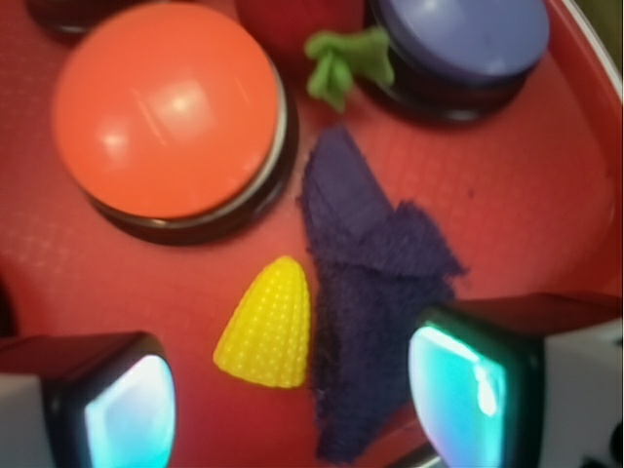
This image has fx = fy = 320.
At which pixel can you see a blue button, and how far away, in centimetres? If it isn't there, say missing.
=> (458, 39), 10.6 centimeters
What's the straight distance from the spot at (97, 276) over to the spot at (400, 116)? I need it in centimetres.
=> About 14.3 centimeters, straight-line.
Estimate depth: the spot at (193, 294). I need it in centimetres.
=> Somewhere near 12.7 centimeters.
depth of the cloth
I need it in centimetres. If it isn't there, say missing.
=> Depth: 11.7 centimeters.
need distance the spot at (283, 318) to the green-leafed red toy located at (346, 58)
I need it in centimetres. If it isn't there, say missing.
=> Close to 8.8 centimeters.
